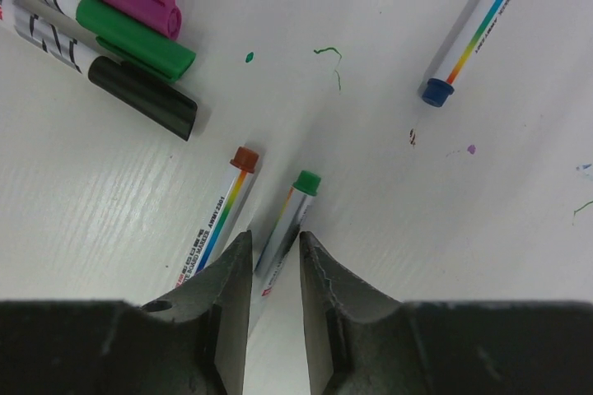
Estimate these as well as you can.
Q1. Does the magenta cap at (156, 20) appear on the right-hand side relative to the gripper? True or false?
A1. false

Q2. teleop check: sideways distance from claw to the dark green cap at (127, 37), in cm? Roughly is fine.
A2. 5 cm left

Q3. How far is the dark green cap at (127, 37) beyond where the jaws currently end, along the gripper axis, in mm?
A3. approx. 41 mm

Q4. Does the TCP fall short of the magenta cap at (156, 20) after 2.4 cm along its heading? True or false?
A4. true

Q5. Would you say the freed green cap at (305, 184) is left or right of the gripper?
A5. right

